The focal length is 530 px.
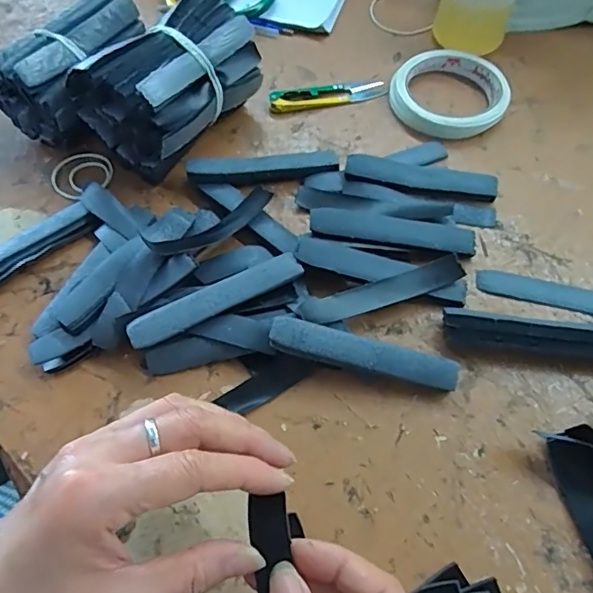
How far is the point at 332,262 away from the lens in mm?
352

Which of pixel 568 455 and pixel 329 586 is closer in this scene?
pixel 329 586

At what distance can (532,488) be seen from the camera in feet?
1.00

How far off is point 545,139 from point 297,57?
230 mm

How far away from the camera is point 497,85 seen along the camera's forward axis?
44.6cm

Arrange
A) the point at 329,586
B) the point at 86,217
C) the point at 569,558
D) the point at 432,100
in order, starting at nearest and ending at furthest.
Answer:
the point at 329,586 < the point at 569,558 < the point at 86,217 < the point at 432,100

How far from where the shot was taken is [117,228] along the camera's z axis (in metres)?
0.38

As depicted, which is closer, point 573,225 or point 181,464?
point 181,464

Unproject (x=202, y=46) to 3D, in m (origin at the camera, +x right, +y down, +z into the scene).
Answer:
(-0.069, -0.184, 0.389)

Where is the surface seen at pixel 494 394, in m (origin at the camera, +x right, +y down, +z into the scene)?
(0.124, 0.061, 0.332)

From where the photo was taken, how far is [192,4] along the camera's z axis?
39.7cm

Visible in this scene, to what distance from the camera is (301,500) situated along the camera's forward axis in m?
0.30

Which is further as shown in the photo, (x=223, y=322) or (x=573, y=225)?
(x=573, y=225)

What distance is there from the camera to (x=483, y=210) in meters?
0.40

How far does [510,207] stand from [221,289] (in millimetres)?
230

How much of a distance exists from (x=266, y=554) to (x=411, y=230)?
233 millimetres

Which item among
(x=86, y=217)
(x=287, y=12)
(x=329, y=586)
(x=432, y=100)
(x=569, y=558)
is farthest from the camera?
(x=287, y=12)

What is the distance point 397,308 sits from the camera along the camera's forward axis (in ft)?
1.18

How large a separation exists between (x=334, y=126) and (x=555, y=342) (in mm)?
245

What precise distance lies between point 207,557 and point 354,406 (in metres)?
0.14

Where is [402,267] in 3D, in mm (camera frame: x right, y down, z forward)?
(72, -19, 359)

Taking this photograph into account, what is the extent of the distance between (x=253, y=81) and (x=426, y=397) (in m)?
0.28

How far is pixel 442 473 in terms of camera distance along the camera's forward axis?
309mm
